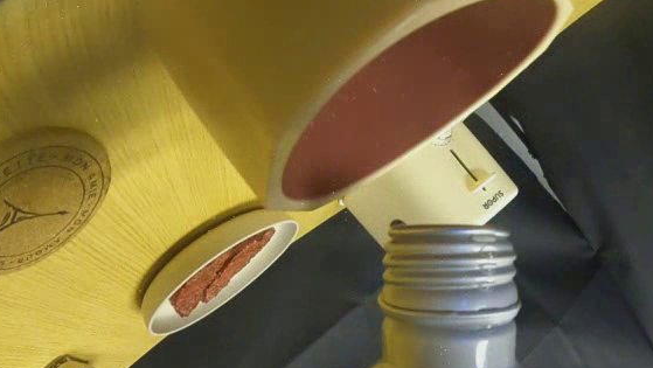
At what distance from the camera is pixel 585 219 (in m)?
0.904

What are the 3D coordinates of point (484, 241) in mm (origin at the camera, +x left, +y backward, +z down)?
(-31, -70, 12)

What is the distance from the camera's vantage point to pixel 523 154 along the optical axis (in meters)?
0.984

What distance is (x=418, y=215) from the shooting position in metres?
0.446

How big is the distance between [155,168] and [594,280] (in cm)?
112.3

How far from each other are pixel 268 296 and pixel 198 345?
0.543ft

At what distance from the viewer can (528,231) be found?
87.4cm

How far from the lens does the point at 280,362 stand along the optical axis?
0.609 meters

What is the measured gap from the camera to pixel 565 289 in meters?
0.826

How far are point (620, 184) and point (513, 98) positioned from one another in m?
0.390

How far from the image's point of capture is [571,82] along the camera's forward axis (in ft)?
2.525

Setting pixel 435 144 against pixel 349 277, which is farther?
pixel 349 277

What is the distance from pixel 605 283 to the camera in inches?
34.37

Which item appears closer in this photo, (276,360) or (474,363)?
(474,363)

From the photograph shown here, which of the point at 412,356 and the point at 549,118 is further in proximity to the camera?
the point at 549,118

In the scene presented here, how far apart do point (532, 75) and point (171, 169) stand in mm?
921

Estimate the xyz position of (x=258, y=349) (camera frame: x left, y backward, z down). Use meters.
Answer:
(0.135, -0.613, 0.319)
